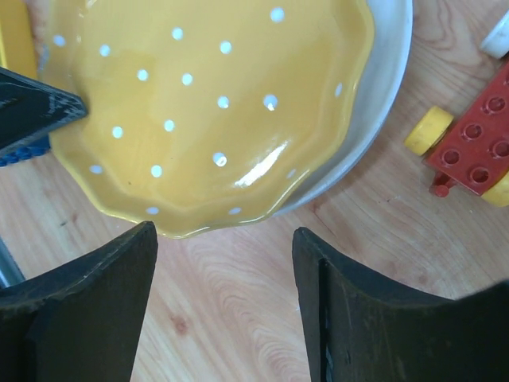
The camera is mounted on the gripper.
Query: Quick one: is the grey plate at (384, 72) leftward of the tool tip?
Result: no
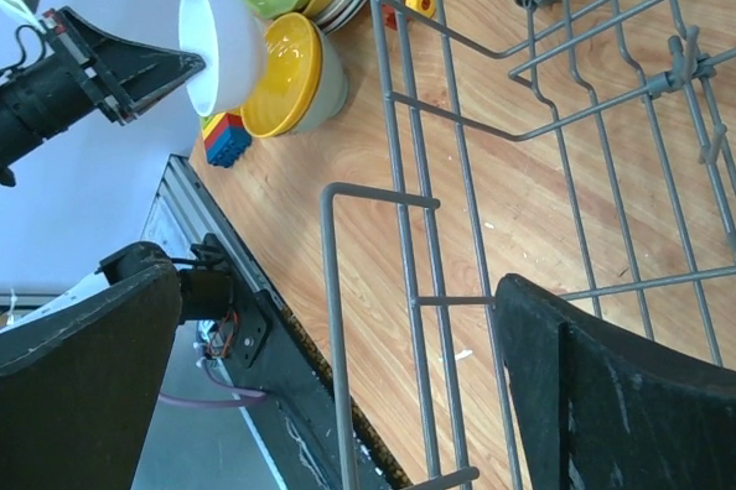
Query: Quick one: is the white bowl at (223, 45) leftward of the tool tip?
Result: yes
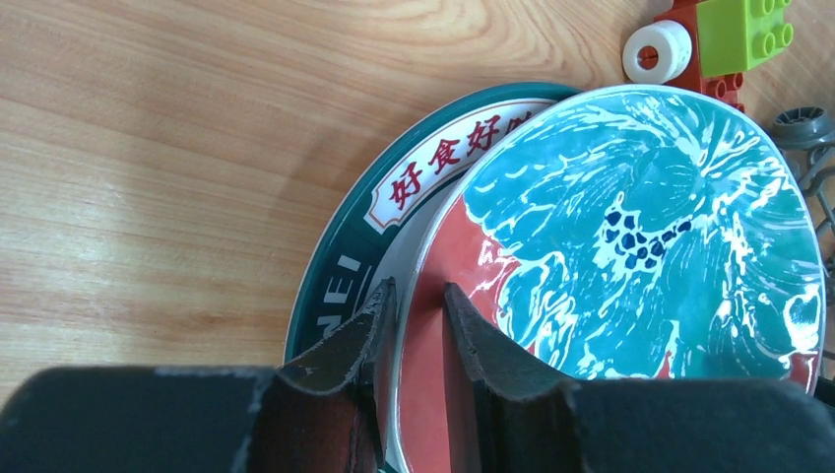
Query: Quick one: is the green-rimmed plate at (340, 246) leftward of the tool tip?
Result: yes
